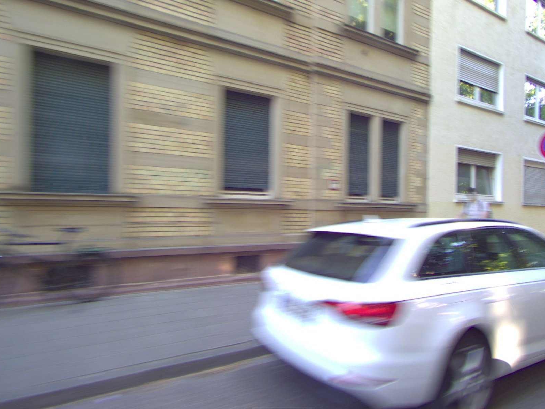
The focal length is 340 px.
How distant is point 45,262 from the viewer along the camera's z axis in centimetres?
452

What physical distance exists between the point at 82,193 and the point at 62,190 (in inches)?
11.3

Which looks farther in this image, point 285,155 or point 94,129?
point 285,155

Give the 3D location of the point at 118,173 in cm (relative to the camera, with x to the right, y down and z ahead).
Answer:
(-236, -46, 528)

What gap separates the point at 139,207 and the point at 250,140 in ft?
7.65

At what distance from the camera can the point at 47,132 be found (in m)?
4.99

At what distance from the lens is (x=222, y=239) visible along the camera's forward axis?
6.04 m

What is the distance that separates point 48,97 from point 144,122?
50.2 inches

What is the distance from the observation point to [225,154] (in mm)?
6209

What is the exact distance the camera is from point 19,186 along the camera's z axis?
4791 mm

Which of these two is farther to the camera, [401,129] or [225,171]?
[401,129]

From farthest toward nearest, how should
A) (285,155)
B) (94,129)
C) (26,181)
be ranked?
1. (285,155)
2. (94,129)
3. (26,181)

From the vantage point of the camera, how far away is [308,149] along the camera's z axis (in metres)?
6.90

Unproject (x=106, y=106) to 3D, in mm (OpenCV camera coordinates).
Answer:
(-2552, -1449, 5302)

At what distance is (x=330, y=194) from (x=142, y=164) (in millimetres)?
3730

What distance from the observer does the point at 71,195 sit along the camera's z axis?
4875 mm

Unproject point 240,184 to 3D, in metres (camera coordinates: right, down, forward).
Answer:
(-0.59, -0.36, 6.38)

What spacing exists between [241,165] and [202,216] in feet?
3.98

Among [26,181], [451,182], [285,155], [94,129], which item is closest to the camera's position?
[26,181]

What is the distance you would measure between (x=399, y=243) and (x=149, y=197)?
13.9ft

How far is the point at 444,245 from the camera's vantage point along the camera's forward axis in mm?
2554

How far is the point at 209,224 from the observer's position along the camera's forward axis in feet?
19.4
